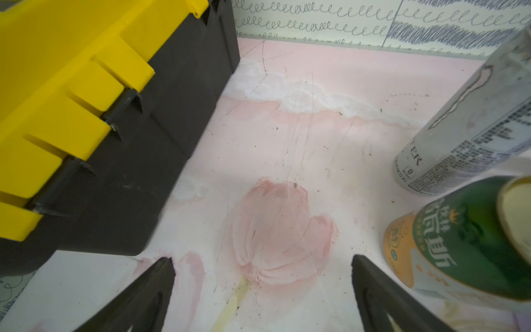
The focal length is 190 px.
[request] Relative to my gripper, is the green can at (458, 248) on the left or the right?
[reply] Right
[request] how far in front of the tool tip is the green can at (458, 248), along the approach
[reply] 1 centimeter
